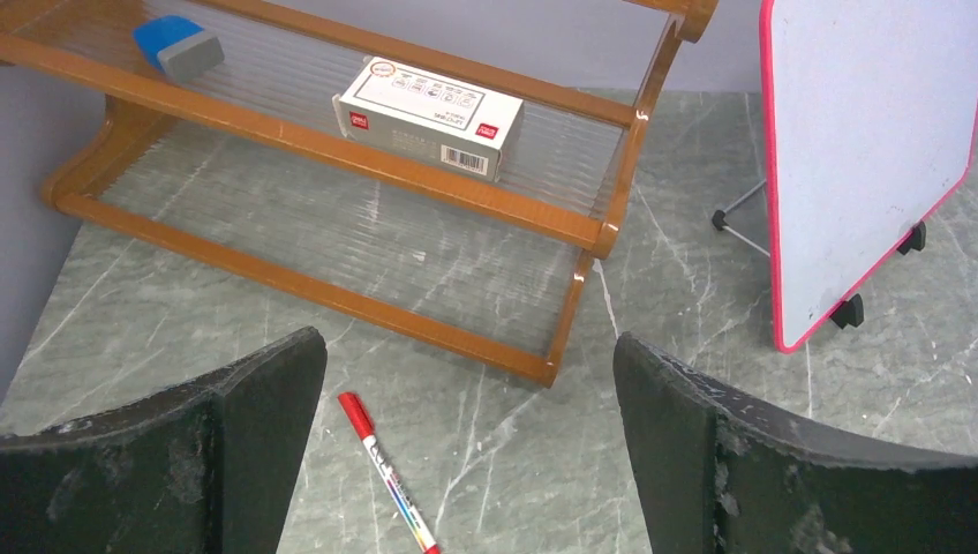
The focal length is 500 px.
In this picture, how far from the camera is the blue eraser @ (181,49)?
35.9 centimeters

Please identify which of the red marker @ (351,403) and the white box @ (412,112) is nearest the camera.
the white box

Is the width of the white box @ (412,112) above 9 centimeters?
no

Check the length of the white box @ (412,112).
11.5 centimeters

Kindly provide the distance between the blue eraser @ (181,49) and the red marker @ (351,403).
29.2 centimeters

